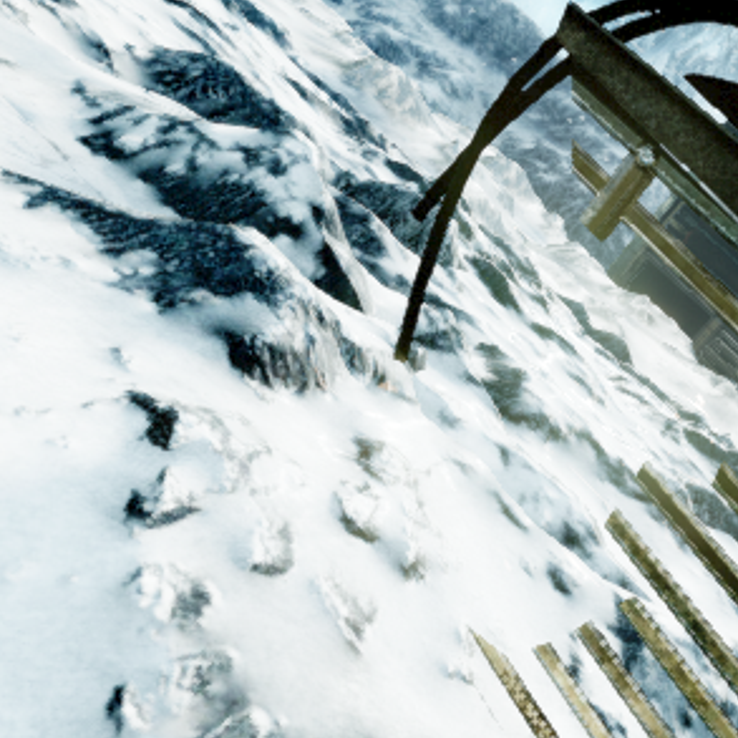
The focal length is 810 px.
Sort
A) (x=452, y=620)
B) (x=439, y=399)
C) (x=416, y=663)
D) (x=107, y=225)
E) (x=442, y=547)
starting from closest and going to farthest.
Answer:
(x=416, y=663) → (x=452, y=620) → (x=442, y=547) → (x=107, y=225) → (x=439, y=399)

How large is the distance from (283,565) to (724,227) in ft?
2.11

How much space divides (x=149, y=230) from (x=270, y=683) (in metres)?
0.87

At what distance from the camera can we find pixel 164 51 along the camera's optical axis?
306 centimetres

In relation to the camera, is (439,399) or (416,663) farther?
(439,399)

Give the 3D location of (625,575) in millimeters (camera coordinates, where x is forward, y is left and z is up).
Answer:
(1698, -577, -466)

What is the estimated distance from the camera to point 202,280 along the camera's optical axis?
137 cm

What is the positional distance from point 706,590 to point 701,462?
221 centimetres

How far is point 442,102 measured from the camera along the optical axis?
1747 cm

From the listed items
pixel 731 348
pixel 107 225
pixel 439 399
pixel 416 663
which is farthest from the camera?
pixel 731 348

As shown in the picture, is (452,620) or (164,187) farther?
(164,187)

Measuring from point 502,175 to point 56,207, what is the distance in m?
14.0

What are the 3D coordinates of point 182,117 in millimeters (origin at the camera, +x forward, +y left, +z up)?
(2235, 443, 619)

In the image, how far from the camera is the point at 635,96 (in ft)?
3.17

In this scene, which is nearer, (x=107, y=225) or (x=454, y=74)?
(x=107, y=225)

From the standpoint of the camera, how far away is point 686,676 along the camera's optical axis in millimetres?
860

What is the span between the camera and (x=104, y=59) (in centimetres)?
274

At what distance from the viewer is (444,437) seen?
175cm

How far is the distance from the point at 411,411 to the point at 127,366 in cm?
77

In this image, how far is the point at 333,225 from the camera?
2.02 metres

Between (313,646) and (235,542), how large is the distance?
140 millimetres

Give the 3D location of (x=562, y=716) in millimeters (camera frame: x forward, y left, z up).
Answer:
(1175, -302, -544)

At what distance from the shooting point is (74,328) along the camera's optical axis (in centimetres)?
111
